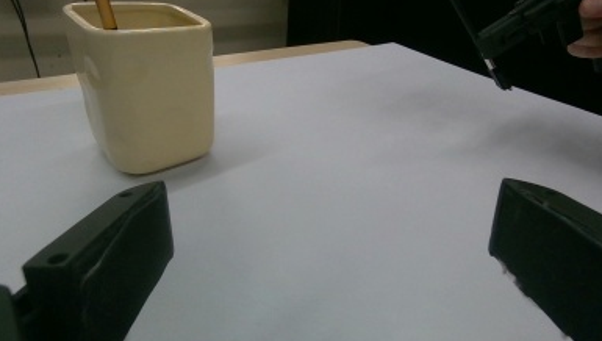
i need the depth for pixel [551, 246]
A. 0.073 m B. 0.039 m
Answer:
A
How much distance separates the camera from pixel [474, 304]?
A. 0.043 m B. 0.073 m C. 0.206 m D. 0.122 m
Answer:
C
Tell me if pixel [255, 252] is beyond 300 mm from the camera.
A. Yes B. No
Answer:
B
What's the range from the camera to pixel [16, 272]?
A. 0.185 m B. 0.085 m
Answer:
A
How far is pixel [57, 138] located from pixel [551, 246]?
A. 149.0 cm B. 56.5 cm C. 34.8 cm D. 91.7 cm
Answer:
C
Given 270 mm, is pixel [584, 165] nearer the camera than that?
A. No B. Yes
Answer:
A
